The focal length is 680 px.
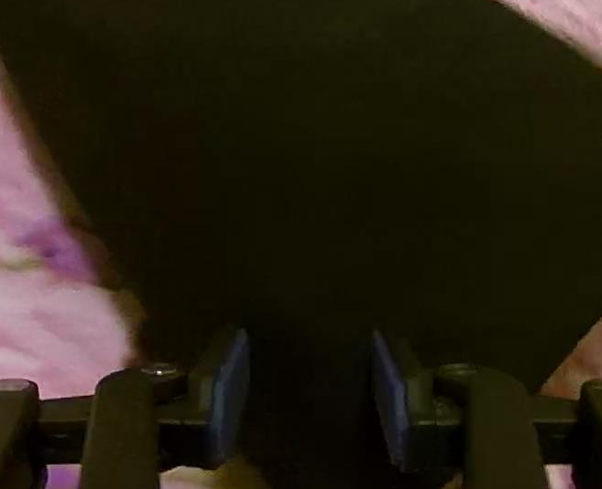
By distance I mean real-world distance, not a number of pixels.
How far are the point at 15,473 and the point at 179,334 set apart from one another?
0.326 ft

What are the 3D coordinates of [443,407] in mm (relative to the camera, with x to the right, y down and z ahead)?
(22, 25, 103)

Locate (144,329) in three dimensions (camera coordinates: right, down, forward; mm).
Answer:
(-45, 25, 193)

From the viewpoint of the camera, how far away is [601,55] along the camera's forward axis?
54.9 centimetres

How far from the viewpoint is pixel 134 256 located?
189mm

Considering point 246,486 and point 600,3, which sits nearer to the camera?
point 246,486

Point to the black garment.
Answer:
[329,140]

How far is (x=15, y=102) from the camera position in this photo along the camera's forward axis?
0.741 feet

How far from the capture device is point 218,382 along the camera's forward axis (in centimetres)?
10.8

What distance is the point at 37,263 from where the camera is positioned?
0.194m

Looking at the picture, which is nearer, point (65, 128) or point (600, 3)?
point (65, 128)

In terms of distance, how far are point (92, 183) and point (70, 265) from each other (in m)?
0.026

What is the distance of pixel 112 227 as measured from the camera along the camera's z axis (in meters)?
0.194

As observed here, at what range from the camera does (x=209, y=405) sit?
10.1cm

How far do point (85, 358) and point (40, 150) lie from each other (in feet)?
0.256

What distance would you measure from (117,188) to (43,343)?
49mm

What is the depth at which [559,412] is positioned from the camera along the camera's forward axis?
9.5cm
